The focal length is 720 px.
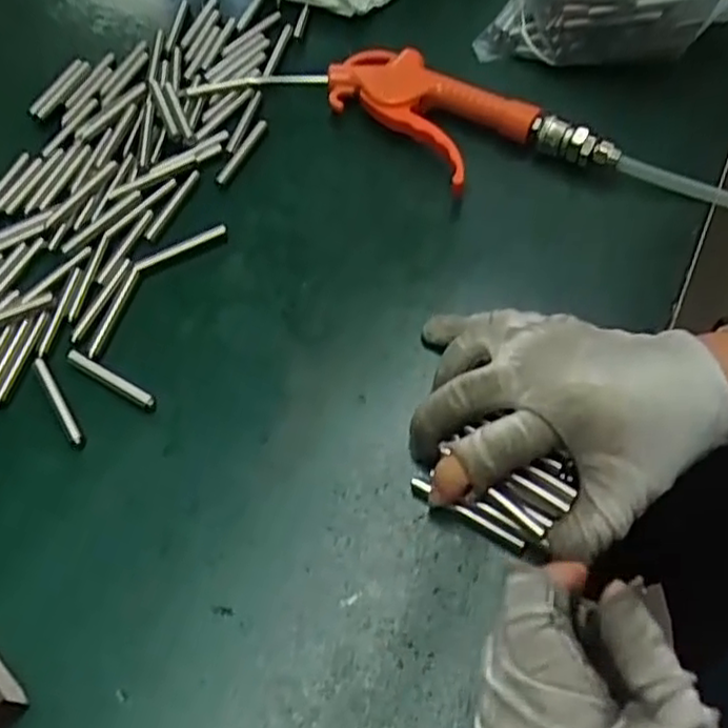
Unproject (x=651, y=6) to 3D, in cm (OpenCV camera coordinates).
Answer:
(18.1, -22.5, 45.5)

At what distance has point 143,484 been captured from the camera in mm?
353

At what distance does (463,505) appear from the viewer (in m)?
0.328

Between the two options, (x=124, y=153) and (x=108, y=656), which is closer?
(x=108, y=656)

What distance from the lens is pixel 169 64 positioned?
508 mm

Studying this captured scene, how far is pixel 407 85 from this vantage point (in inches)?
17.96

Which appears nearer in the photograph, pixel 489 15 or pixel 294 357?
pixel 294 357

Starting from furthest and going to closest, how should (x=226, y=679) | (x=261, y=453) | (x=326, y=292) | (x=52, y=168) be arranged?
(x=52, y=168) > (x=326, y=292) > (x=261, y=453) > (x=226, y=679)

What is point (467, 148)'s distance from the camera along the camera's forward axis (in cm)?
43.9

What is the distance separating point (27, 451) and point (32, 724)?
12.7 centimetres

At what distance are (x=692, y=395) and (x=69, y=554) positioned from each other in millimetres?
288

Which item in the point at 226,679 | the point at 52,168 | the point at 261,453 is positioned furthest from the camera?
the point at 52,168

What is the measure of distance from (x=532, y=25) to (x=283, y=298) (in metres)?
0.271

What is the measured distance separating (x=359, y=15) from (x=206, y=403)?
0.330 meters

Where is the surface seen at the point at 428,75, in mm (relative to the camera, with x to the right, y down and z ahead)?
(41, -185, 462)

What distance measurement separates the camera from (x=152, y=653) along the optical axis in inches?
12.43

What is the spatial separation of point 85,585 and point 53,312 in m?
0.156

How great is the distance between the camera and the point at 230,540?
0.337 meters

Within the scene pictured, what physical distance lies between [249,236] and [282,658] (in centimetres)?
24.7

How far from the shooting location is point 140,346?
0.394 m

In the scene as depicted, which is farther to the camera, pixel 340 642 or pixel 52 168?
pixel 52 168

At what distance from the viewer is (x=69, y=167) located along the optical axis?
0.463 meters

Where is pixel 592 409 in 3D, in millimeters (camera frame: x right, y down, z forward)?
(96, 19, 303)
